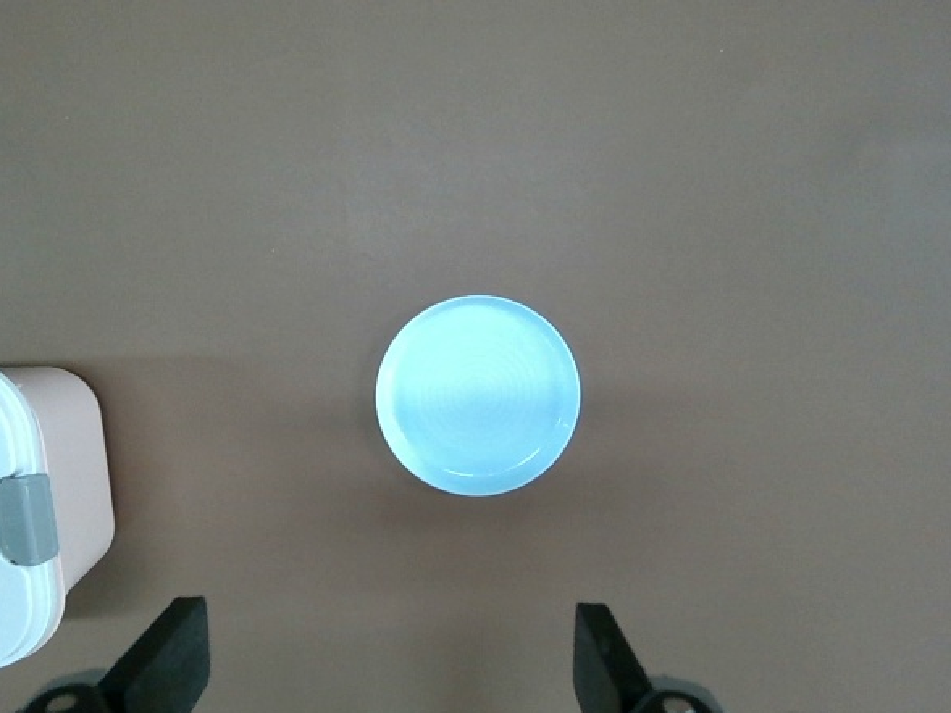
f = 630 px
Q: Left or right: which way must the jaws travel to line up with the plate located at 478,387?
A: Right
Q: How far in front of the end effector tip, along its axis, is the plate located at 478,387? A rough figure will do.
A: 42 centimeters
